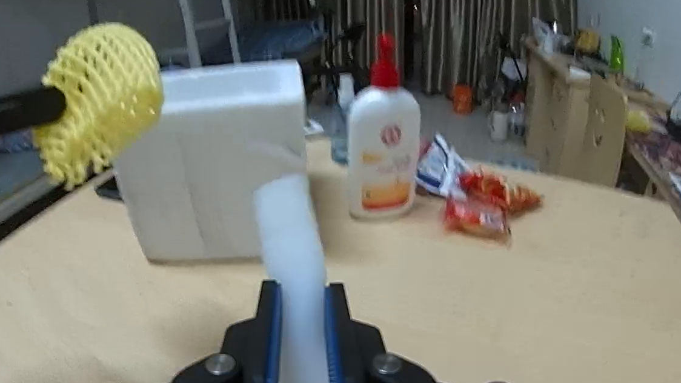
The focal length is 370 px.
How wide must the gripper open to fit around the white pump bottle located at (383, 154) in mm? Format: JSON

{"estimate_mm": 77}

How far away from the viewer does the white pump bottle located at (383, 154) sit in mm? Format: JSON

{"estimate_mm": 367}

